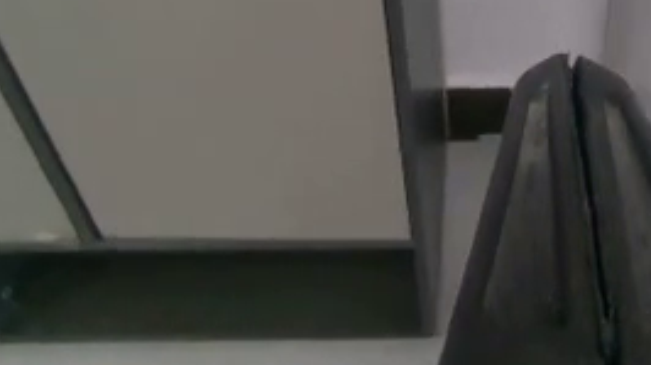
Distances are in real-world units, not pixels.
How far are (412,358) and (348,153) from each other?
0.181 metres

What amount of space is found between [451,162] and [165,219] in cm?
25.9

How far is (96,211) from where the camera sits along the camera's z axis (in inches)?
19.62

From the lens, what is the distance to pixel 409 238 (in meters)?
0.484

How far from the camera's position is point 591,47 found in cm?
60.0

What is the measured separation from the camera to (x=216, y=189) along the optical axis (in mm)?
473

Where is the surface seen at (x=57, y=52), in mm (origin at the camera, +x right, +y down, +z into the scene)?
(-125, -63, 415)

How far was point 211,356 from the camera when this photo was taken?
0.579 metres

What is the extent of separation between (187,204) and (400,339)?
177 millimetres

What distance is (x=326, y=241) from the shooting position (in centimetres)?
49.5

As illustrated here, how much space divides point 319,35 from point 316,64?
1.8 centimetres

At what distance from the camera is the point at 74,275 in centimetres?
60.3

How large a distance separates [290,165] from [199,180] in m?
0.052

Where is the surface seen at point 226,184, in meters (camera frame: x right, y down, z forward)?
(-0.052, 0.001, 0.469)

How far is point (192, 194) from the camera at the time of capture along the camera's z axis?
0.477m

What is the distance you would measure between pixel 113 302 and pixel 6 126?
0.583 feet

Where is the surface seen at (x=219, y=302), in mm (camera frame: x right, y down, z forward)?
(-68, 80, 576)

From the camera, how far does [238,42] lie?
1.299 ft
